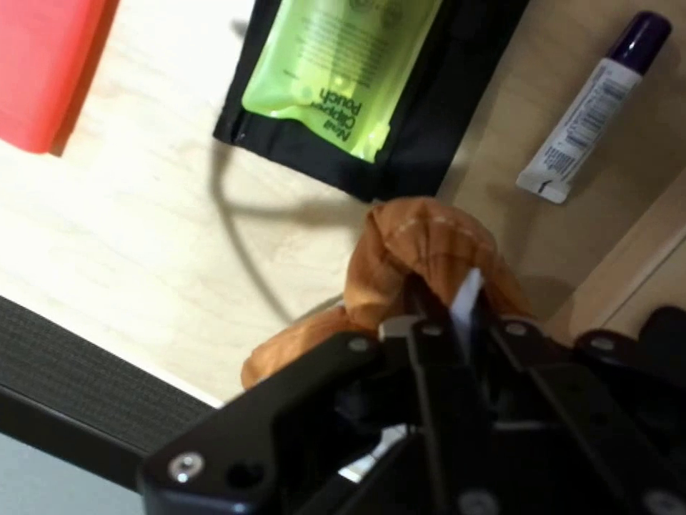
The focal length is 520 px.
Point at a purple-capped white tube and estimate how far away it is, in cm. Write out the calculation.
Pixel: (578, 129)
Opposite edges: (578, 93), (614, 117)
Size in pixels = sqrt((614 - 578)**2 + (117 - 93)**2) = 43 px
True size ~ 1.8 cm
Distance from the camera = focal length * true size / size in pixels = 520 * 1.8 / 43 = 21.8 cm
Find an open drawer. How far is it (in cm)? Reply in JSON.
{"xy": [106, 229], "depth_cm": 26.9}
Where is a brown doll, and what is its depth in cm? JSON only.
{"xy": [406, 251], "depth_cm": 16.1}
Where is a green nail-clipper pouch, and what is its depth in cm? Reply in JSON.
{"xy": [343, 78], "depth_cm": 21.1}
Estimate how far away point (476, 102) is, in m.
0.23
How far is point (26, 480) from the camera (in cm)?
102.6
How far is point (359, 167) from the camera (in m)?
0.23
